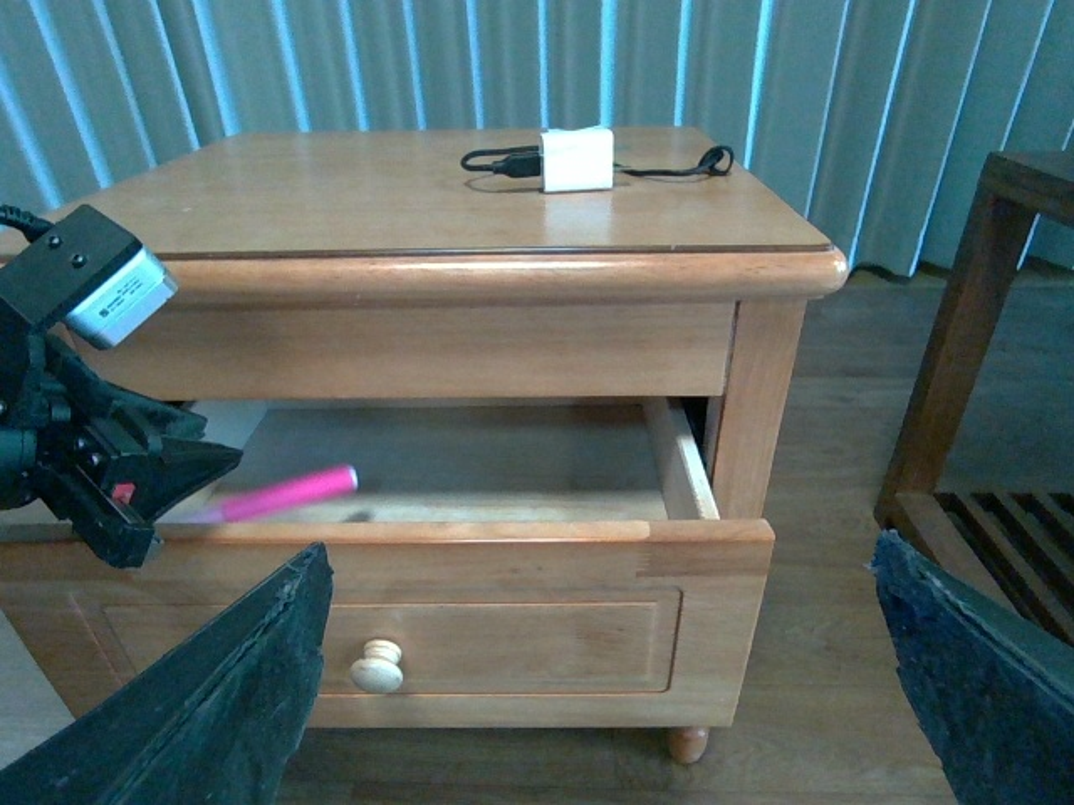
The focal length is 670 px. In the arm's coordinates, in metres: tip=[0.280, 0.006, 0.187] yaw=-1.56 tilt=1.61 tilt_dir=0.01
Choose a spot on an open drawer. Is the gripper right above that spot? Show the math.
Open drawer: pixel (504, 530)
Spot straight below the gripper: (590, 735)
Offset right in the image ~ -0.029 m
Offset up in the image ~ 0.166 m
Image right, in the arm's axes = (cos(yaw), sin(yaw)) = (cos(-1.56), sin(-1.56)) = (0.011, -1.000)
Image up, in the arm's axes = (-sin(yaw), cos(yaw)) = (1.000, 0.011)
Move = offset right * image right + offset up * image up = -0.029 * (0.011, -1.000) + 0.166 * (1.000, 0.011) = (0.166, 0.031) m
New position = tip + move = (0.280, 0.006) + (0.166, 0.031) = (0.446, 0.037) m
Distance to move = sqrt(0.166**2 + 0.031**2) = 0.169 m
Lined up (within 0.02 m)? 0.169 >= 0.02, so no
